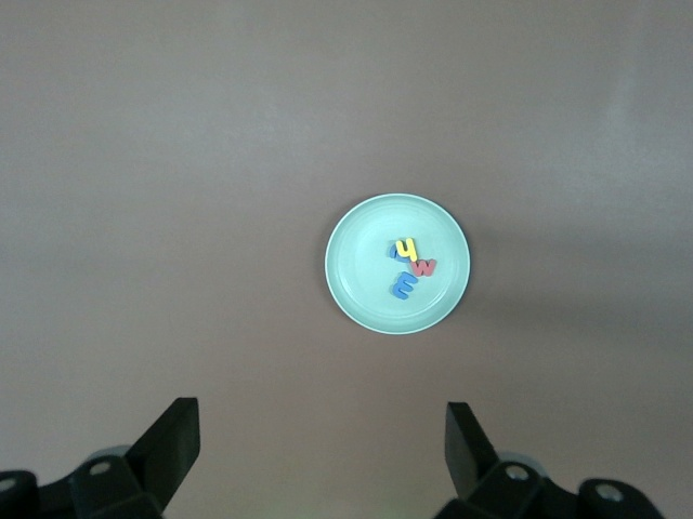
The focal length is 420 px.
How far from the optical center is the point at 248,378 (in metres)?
0.657

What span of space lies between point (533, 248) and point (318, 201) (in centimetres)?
30.9

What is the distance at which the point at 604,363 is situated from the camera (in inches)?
24.10

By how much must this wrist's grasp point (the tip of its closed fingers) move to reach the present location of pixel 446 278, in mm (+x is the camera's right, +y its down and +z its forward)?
(148, -42, 432)

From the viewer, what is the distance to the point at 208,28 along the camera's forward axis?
562 millimetres

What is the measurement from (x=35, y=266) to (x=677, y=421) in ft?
3.296

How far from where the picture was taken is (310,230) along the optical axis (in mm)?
605

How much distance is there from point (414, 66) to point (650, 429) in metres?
0.634

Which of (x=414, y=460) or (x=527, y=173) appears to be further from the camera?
(x=414, y=460)

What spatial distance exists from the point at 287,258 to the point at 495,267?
299 mm

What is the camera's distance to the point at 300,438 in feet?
2.202

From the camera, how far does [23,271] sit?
650mm

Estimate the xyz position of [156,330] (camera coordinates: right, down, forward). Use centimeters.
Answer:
(-30.2, 10.4, 65.3)

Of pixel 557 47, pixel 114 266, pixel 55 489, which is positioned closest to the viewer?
pixel 55 489

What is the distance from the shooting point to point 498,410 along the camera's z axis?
63.7 centimetres

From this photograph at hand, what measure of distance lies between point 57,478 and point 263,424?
1.262 ft

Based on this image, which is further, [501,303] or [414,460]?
[414,460]

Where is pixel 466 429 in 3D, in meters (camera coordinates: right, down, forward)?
(0.036, 0.051, 0.128)

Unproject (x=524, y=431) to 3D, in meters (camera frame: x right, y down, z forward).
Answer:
(0.269, 0.259, 0.641)

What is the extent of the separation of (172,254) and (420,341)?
1.289 feet

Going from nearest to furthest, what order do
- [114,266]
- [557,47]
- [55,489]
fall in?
[55,489] < [557,47] < [114,266]

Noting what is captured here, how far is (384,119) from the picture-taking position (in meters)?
0.568

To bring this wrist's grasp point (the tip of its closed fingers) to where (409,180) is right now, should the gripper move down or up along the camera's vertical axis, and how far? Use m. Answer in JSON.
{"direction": "up", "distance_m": 0.179}

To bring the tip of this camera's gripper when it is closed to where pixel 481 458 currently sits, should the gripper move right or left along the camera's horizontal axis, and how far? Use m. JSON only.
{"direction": "right", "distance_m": 0.046}

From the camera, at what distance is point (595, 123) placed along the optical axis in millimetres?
550

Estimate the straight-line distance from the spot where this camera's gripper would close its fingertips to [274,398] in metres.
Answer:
0.530
